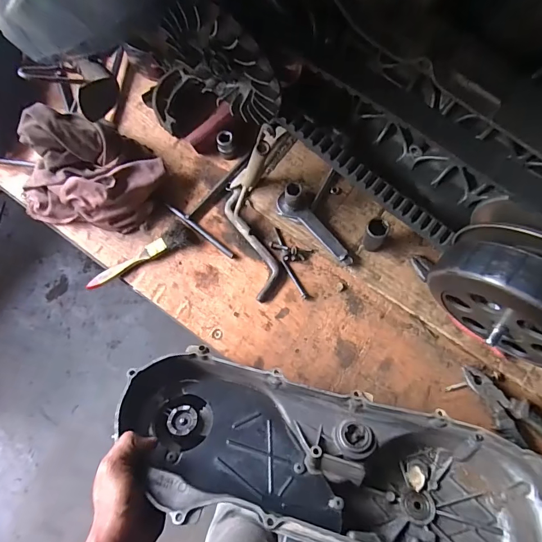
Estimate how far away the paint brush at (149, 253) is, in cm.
57.0
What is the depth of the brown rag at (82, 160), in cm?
56.7
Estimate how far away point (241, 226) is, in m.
0.573
